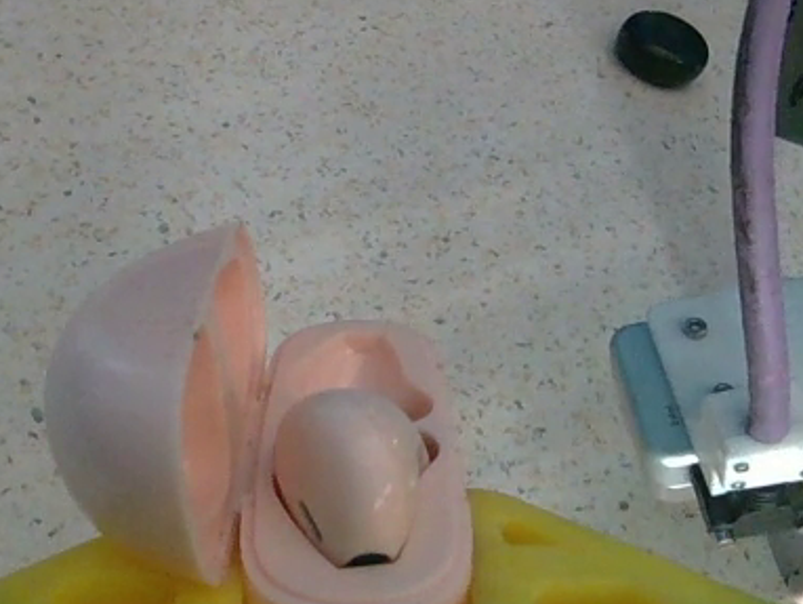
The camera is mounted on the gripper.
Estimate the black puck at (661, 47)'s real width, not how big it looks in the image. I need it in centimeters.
5 cm.

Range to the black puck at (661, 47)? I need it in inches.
17 in.

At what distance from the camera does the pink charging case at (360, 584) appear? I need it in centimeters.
6 cm.

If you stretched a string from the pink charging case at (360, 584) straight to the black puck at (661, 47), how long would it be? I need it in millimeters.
420 mm.

